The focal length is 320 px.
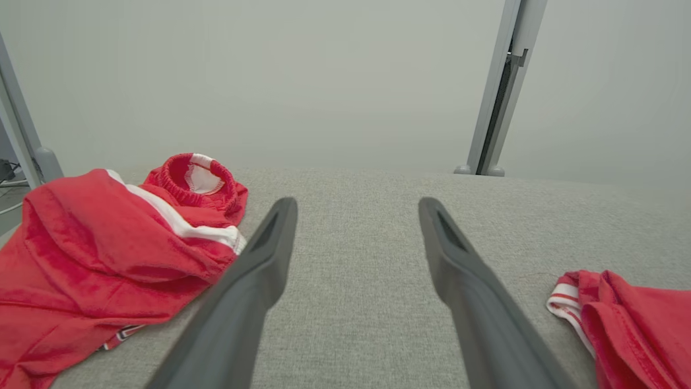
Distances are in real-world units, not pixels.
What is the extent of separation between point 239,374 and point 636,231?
1.335 ft

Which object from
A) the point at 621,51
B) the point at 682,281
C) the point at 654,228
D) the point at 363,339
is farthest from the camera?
the point at 621,51

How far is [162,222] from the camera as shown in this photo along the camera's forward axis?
0.706ft

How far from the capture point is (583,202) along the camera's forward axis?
1.190 feet

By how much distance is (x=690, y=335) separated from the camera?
179 mm

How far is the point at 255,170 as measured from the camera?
421mm

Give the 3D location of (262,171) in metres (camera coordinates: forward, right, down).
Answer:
(0.418, -0.106, -0.029)

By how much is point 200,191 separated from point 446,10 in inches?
21.07

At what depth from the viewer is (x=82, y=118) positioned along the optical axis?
72.6 cm

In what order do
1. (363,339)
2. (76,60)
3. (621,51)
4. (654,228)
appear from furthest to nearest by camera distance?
(76,60)
(621,51)
(654,228)
(363,339)

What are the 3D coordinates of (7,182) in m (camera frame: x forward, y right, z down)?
(1.030, -1.070, -0.038)

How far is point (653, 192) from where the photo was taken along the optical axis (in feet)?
1.33

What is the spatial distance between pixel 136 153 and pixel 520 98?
2.871 ft

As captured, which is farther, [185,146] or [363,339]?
[185,146]

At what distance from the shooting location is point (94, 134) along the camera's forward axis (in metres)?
0.74

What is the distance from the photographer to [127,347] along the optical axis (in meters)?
0.20

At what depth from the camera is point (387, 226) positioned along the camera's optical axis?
1.017 feet

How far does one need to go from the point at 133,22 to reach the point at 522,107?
81.1cm

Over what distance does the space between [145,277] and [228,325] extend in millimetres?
175

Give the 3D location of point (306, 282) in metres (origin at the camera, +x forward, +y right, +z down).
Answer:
(0.247, -0.029, 0.067)

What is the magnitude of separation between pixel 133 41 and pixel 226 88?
0.19m

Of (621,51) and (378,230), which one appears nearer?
(378,230)

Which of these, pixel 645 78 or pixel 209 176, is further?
pixel 645 78
